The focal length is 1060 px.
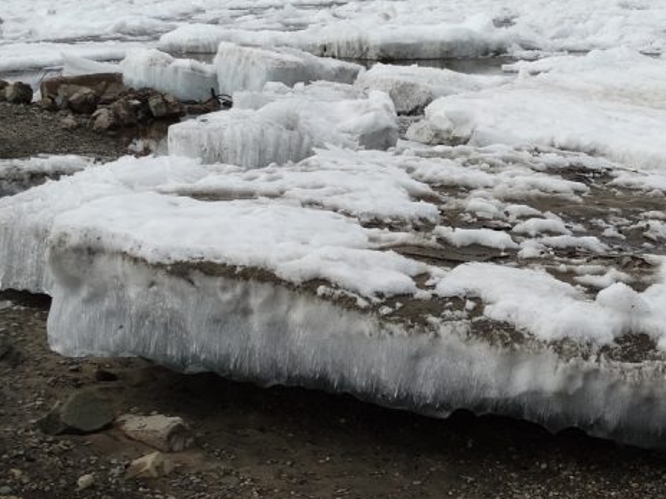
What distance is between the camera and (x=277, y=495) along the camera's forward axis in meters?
3.73

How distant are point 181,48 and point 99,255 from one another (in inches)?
562

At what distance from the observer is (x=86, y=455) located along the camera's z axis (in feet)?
13.1

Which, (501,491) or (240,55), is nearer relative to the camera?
(501,491)

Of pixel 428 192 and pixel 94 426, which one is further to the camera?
pixel 428 192

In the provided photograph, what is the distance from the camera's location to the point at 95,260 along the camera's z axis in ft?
14.8

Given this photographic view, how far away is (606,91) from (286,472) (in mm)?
7387

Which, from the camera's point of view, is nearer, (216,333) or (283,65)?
(216,333)

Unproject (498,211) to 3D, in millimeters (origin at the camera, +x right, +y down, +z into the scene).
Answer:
(864, -199, 5481)

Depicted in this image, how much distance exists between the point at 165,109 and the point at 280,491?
7816mm

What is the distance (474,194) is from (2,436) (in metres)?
2.87

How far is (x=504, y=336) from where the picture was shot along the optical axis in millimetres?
3894

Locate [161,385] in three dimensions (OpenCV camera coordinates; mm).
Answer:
(-726, 575, 4620)

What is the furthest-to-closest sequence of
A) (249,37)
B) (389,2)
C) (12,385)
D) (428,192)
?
(389,2), (249,37), (428,192), (12,385)

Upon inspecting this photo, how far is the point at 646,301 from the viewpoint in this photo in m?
4.10

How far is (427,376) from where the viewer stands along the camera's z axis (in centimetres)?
398

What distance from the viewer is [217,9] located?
29.4m

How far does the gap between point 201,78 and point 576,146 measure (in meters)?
5.88

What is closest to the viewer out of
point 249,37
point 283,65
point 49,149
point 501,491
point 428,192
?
point 501,491

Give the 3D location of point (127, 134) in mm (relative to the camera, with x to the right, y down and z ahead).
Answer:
(-1972, -1117, 10343)

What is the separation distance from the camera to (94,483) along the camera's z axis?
3780 mm

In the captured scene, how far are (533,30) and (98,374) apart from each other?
54.6 feet

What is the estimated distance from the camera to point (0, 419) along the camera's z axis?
4.28 meters
